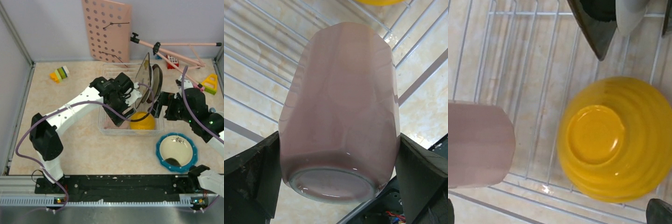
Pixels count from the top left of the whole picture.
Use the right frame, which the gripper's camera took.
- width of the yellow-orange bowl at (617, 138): 11.7 centimetres
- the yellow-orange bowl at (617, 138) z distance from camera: 28.3 centimetres
